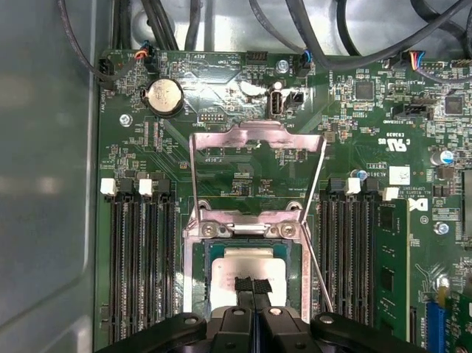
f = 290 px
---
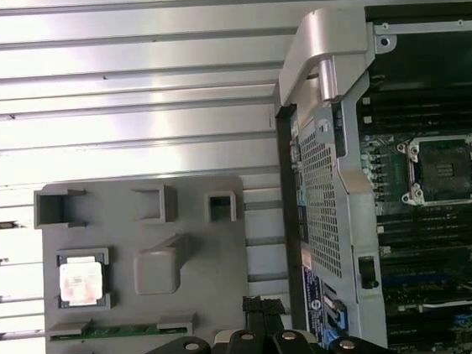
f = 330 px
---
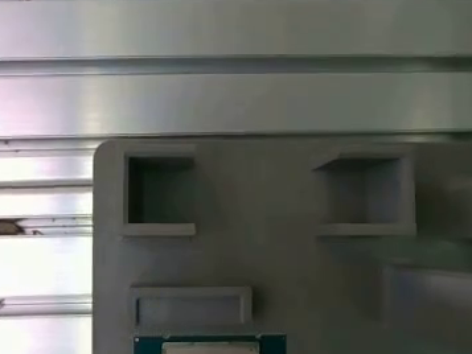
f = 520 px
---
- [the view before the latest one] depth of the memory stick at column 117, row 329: 14 inches
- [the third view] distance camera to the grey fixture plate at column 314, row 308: 10 inches
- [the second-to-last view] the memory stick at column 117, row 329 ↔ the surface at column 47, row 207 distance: 6 inches
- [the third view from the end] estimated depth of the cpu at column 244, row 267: 7 inches
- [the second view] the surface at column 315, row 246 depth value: 12 inches
